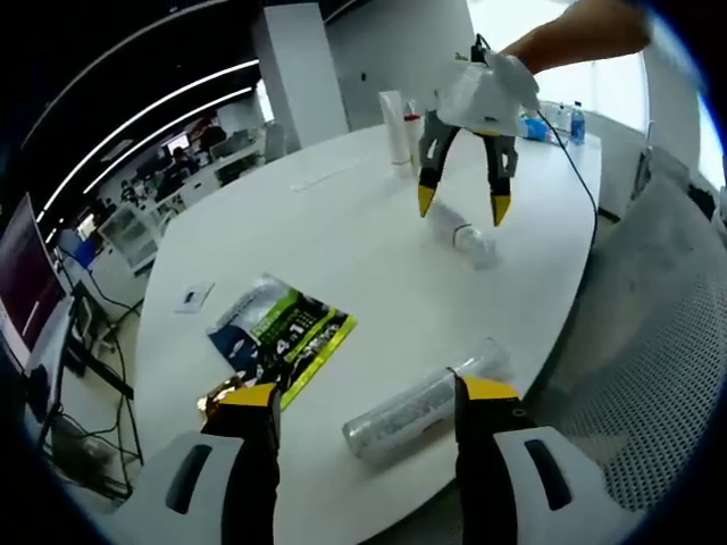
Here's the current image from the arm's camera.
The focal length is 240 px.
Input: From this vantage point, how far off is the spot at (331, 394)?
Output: 172 millimetres.
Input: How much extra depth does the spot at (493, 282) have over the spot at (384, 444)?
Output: 106 millimetres.
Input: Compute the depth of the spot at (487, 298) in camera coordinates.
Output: 211 millimetres.
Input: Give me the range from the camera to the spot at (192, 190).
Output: 1686 millimetres.
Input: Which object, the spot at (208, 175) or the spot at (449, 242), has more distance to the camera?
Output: The spot at (208, 175).
